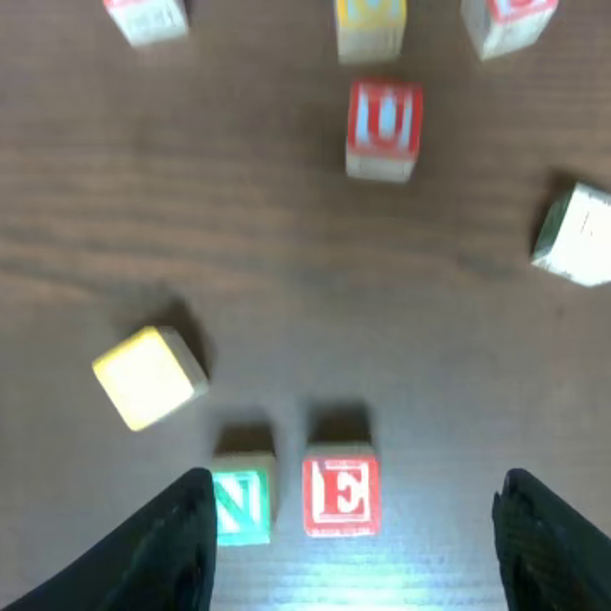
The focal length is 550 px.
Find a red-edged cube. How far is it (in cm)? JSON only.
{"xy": [387, 102], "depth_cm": 23.0}
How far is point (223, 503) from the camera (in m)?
0.219
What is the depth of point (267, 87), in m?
0.262
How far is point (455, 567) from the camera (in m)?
0.249
